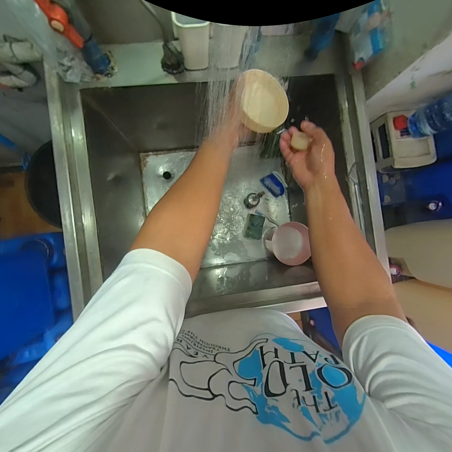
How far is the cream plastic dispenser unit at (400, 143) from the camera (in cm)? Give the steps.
Endpoints: (373, 147), (433, 138)
Actual span ~ 18.6 cm
Apparent span = sqrt((433 - 373)**2 + (147 - 138)**2) = 61 px
Focal length ~ 200 px
Depth = focal length * actual span / apparent span = 200 * 18.6 / 61 = 61.0 cm
